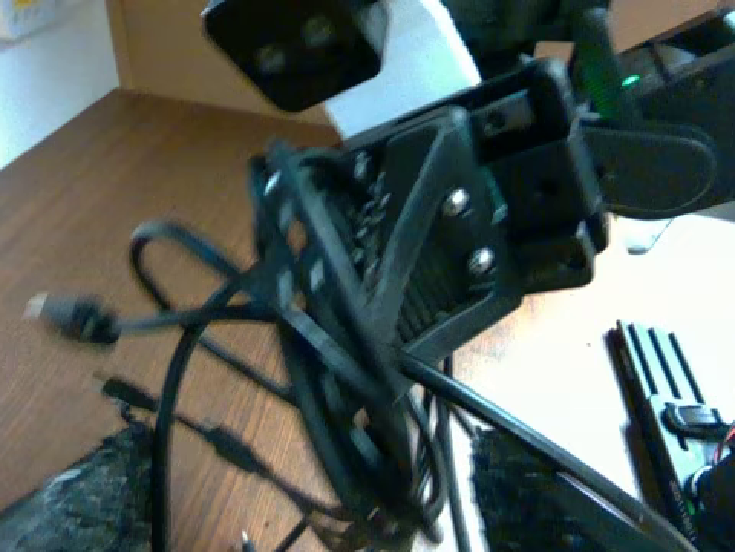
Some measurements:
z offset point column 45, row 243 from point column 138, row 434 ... 42.2 centimetres
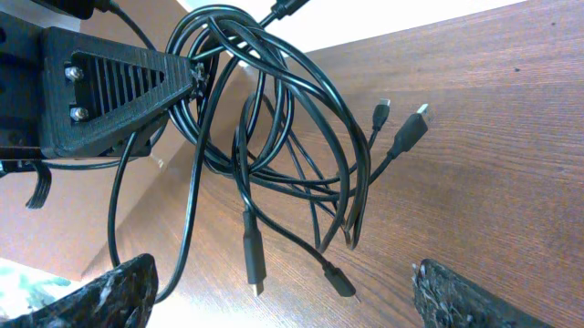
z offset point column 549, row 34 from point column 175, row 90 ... 17.1 centimetres
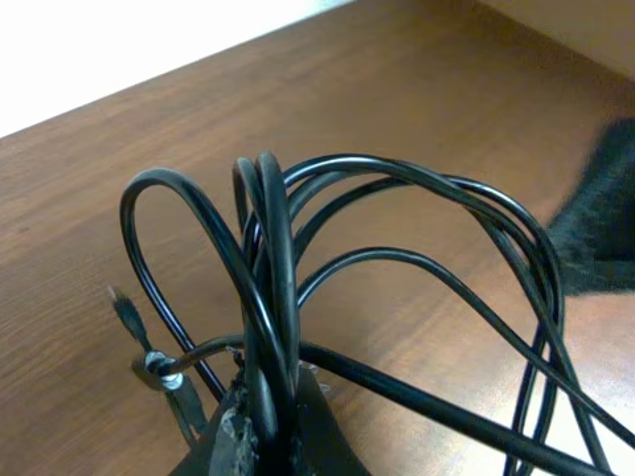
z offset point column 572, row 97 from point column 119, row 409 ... 33.0 centimetres
